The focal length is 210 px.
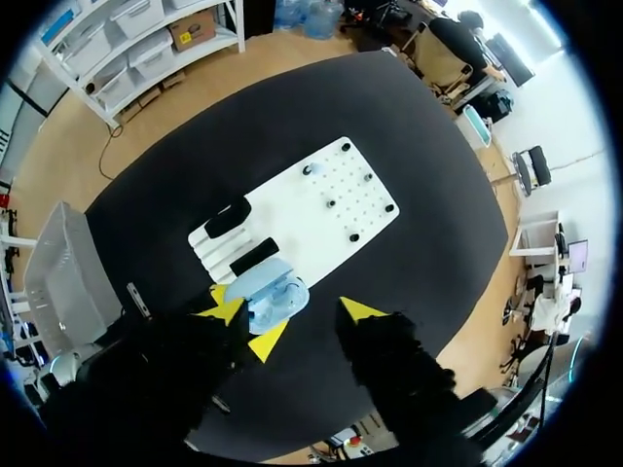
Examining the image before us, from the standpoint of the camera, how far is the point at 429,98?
0.381 metres

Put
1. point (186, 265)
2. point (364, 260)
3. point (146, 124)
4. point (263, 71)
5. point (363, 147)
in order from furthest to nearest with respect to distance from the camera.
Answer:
point (263, 71), point (146, 124), point (363, 147), point (364, 260), point (186, 265)

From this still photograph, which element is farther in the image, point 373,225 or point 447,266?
point 447,266

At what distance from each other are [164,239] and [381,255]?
338 mm

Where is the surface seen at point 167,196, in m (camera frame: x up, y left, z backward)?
(0.048, 0.204, -0.272)

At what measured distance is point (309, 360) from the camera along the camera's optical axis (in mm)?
276

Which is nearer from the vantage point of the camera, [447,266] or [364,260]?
[364,260]

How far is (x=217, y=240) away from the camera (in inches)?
10.59

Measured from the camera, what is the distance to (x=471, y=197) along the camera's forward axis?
361 millimetres

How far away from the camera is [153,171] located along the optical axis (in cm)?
27.1

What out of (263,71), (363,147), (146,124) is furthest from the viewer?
(263,71)

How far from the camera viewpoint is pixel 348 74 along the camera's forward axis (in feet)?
1.135

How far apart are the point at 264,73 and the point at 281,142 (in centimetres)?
127.4

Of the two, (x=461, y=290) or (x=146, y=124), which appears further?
(x=146, y=124)

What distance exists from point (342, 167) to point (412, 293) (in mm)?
249

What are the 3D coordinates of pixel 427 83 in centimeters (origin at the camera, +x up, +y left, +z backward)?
(121.3, -108.2, -115.8)

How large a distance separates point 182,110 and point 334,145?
1.261m

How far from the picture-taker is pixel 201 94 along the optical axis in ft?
3.473

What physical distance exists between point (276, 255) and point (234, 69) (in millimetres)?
1503

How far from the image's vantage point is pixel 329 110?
327 mm

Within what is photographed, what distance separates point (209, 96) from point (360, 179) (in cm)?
128.6

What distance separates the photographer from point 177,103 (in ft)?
3.377

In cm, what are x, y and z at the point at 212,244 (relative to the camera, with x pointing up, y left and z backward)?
(-2.4, 12.0, -26.7)
